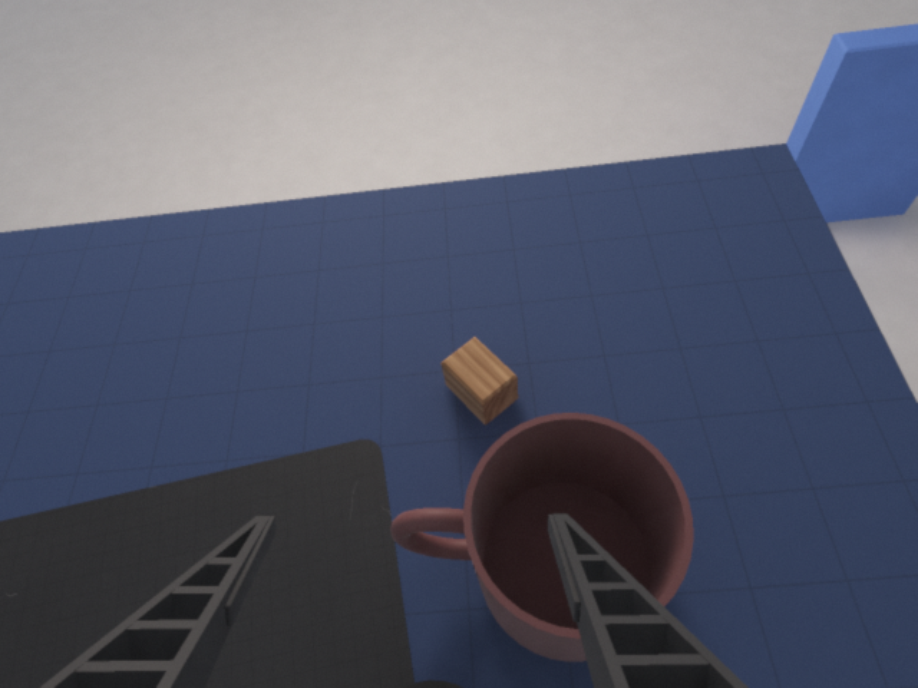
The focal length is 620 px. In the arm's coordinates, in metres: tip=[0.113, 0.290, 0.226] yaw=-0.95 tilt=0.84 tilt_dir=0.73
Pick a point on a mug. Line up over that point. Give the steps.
Mug: at (575, 483)
Spot straight below the gripper: (460, 607)
Gap right in the picture: about 0.063 m
Gap up in the picture: about 0.059 m
Picture right, in the arm's axes = (cos(yaw), sin(yaw)) = (cos(-0.95), sin(-0.95)) = (0.582, -0.813)
Picture up, in the arm's axes = (-sin(yaw), cos(yaw)) = (0.813, 0.582)
Move = gap right * picture right + gap up * picture up = 0.063 * (0.582, -0.813) + 0.059 * (0.813, 0.582) = (0.085, -0.017) m
Goal = tip + move = (0.113, 0.290) + (0.085, -0.017) = (0.198, 0.273) m
Distance to move = sqrt(0.085^2 + (-0.017)^2) = 0.087 m
Lined up before the move (within 0.02 m)? 0.087 >= 0.02, so no
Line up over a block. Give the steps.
Block: at (481, 380)
Spot straight below the gripper: (460, 607)
Gap right in the picture: about 0.015 m
Gap up in the picture: about 0.112 m
Picture right, in the arm's axes = (cos(yaw), sin(yaw)) = (cos(-0.95), sin(-0.95)) = (0.582, -0.813)
Picture up, in the arm's axes = (-sin(yaw), cos(yaw)) = (0.813, 0.582)
Move = gap right * picture right + gap up * picture up = 0.015 * (0.582, -0.813) + 0.112 * (0.813, 0.582) = (0.100, 0.053) m
Goal = tip + move = (0.113, 0.290) + (0.100, 0.053) = (0.213, 0.343) m
Distance to move = sqrt(0.100^2 + 0.053^2) = 0.113 m
Lined up before the move (within 0.02 m)? 0.113 >= 0.02, so no
